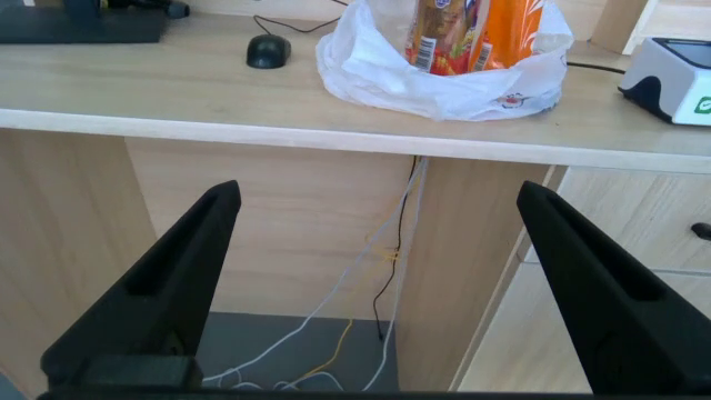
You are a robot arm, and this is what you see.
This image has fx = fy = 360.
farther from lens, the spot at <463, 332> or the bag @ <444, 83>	the spot at <463, 332>
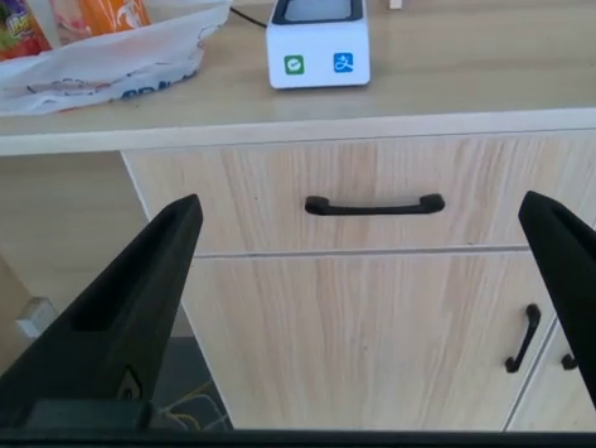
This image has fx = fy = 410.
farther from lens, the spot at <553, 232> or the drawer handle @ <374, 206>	the drawer handle @ <374, 206>
